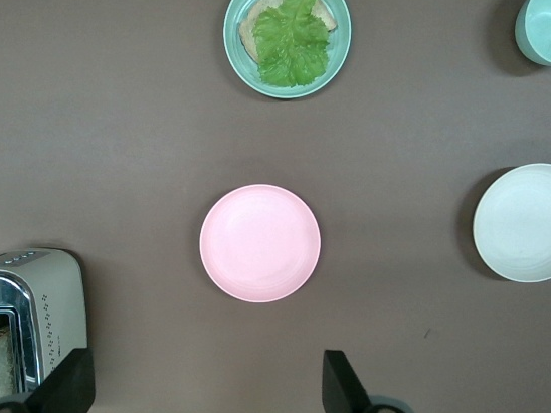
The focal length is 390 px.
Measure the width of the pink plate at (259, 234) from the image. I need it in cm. 19.9 cm
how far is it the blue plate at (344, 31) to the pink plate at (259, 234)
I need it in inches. 13.9 in
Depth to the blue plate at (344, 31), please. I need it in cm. 61.5 cm
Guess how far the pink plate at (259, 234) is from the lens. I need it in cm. 66.2 cm
